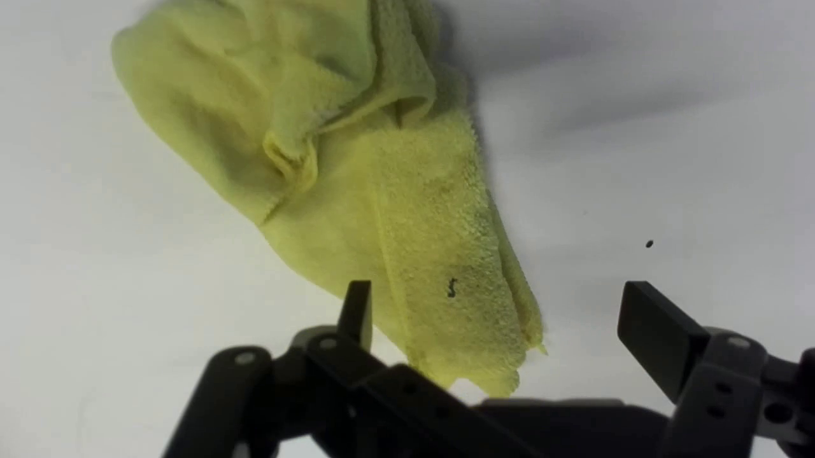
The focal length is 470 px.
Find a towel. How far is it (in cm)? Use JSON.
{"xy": [298, 94], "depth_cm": 21.3}
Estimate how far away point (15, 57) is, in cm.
23.8
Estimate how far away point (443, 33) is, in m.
0.217
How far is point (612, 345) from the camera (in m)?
0.262
